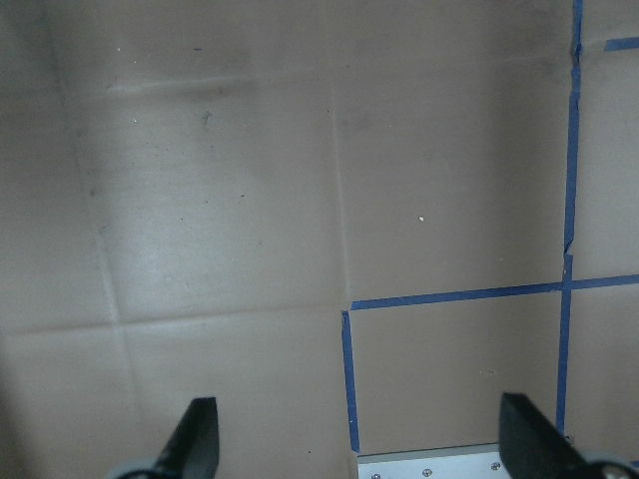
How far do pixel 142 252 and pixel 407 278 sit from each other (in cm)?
27.6

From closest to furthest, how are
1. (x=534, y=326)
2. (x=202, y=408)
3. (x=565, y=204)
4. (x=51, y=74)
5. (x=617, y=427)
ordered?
(x=202, y=408) → (x=51, y=74) → (x=565, y=204) → (x=534, y=326) → (x=617, y=427)

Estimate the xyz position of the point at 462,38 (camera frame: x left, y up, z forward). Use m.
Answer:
(-0.131, 0.187, 0.430)

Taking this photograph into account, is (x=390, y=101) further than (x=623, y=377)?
No

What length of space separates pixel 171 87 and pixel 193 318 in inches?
9.29

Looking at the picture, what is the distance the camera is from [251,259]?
48.0 centimetres

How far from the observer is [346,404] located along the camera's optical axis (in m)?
0.52

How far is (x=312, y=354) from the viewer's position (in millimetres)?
507

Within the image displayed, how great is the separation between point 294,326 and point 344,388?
0.09 meters

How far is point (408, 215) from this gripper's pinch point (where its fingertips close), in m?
0.33

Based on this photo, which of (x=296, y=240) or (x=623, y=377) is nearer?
(x=296, y=240)

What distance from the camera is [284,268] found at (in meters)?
0.48

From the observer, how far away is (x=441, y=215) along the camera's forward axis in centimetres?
47.0

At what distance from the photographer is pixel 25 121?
1.459ft

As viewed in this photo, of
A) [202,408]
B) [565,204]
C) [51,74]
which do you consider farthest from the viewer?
[565,204]

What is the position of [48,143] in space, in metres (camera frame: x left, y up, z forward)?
(0.266, 0.094, 0.450)

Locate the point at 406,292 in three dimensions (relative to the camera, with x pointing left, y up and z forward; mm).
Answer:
(-90, -56, 490)

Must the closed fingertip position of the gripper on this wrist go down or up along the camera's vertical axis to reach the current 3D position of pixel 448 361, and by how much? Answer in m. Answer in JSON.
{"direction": "down", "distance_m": 0.077}

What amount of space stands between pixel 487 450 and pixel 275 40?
1.647 ft

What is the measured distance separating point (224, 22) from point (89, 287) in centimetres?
30.0

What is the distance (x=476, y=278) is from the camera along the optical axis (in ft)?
1.60

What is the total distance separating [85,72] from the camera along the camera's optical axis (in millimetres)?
434

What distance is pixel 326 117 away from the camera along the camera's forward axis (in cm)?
44.6

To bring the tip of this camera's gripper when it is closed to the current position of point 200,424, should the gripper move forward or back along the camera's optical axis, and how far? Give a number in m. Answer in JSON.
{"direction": "back", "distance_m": 0.032}

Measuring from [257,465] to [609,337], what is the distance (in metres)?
0.42

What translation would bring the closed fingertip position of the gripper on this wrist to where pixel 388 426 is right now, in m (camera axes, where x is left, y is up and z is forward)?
(-0.065, -0.156, 0.370)
